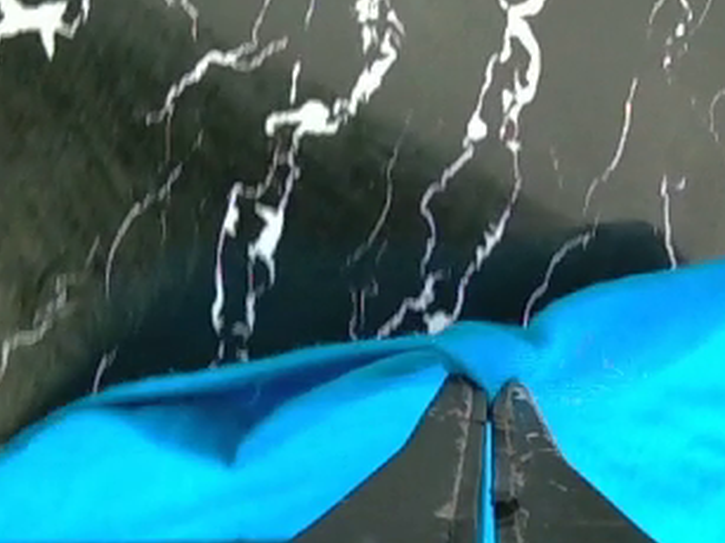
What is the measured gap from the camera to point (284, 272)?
0.298 metres

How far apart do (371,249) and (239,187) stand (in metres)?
0.046

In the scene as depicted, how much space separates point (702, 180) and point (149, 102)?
202mm

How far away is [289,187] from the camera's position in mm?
297

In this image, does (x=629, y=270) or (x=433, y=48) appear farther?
(x=629, y=270)

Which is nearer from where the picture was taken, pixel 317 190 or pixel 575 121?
pixel 317 190

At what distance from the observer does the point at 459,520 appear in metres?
0.087

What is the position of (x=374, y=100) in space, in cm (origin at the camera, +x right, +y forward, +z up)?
(0.5, 30.3, 5.6)

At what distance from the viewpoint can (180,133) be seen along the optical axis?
0.286 metres

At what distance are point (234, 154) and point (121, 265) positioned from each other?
4.7 centimetres

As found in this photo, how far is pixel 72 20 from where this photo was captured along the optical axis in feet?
0.905

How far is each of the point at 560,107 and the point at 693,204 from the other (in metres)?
0.068

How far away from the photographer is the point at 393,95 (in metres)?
0.304

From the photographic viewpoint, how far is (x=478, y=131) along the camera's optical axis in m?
0.314

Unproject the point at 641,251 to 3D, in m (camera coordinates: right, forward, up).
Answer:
(0.105, 0.337, 0.008)

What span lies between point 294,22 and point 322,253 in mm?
73

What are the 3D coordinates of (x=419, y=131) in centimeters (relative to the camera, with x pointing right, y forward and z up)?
(1.9, 30.8, 4.7)

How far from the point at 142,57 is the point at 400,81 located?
79 mm

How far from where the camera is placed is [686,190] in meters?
0.341

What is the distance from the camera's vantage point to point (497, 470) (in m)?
0.102

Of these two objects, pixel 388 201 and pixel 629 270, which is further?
pixel 629 270
